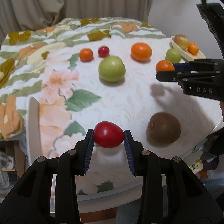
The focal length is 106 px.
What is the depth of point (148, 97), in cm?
20.8
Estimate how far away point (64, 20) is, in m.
0.839
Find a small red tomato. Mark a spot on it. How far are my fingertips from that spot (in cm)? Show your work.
Where the fingertips would meet: at (109, 133), depth ≈ 13.1 cm
Small red tomato: at (109, 137), depth ≈ 10.4 cm
Ahead = object depth - fingertip depth = 10.4 - 13.1 = -2.7 cm
Right of the fingertips ≈ 0.0 cm
Down from the fingertips ≈ -0.2 cm
Straight-line distance = √(ahead² + right² + down²) = √((-2.7)² + 0.0² + (-0.2)²) = 2.7 cm
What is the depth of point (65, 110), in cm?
18.5
